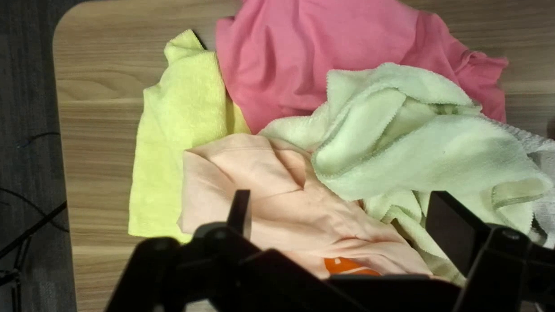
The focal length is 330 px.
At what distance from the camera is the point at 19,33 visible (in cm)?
113.3

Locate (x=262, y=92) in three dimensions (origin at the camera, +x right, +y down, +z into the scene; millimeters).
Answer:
(-16, -66, 343)

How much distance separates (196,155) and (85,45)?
197 millimetres

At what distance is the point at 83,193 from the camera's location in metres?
0.38

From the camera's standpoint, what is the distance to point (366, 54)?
0.999 feet

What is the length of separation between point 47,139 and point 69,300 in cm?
58.7

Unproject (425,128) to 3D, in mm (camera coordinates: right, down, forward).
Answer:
(111, -21, 246)

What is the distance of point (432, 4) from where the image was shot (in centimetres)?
32.1

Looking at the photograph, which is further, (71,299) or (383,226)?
(71,299)

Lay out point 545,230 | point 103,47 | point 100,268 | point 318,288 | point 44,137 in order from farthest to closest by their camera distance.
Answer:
1. point 44,137
2. point 100,268
3. point 103,47
4. point 545,230
5. point 318,288

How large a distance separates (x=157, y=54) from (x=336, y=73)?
0.649 feet

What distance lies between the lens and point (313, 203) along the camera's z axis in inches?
10.76

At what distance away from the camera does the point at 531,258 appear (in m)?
0.11

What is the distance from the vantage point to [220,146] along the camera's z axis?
11.66 inches

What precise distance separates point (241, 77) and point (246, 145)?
79 mm

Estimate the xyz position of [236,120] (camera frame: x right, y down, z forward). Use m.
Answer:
(-0.043, -0.037, 0.344)

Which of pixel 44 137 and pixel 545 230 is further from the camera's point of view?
pixel 44 137

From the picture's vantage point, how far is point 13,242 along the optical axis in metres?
1.00

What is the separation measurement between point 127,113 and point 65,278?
1138 mm

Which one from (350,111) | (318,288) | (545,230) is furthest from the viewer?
(545,230)

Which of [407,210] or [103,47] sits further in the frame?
[103,47]

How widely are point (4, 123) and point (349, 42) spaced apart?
1.35 metres

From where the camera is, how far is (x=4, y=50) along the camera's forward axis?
1.15m
